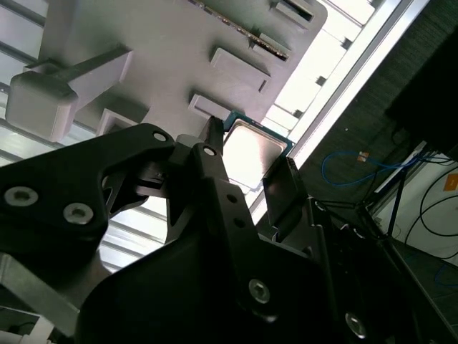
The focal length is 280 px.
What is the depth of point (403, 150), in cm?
127.7
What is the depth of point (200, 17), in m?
0.25
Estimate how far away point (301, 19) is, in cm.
23.4
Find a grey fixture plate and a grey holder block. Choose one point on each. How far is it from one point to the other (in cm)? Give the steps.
Grey fixture plate: at (174, 39), depth: about 25.7 cm
Grey holder block: at (225, 61), depth: about 25.8 cm
Gap in the image plane: about 5.0 cm
Depth gap = 25.8 - 25.7 = 0.1 cm
Distance = sqrt(gap in the image plane^2 + depth gap^2) = sqrt(5.0^2 + 0.1^2) = 5.0 cm
